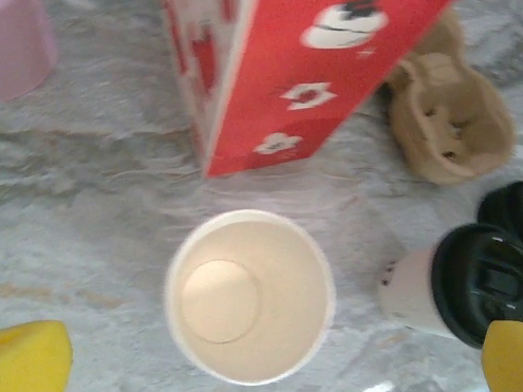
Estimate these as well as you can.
If a tool must reach the coffee cup at column 249, row 296 from the side not facing the lid at column 487, row 280, is that left or right, from the camera's view?

Left

To bring the lid at column 487, row 280 within the gripper's grasp, should the gripper travel toward the camera image's right side?

Yes

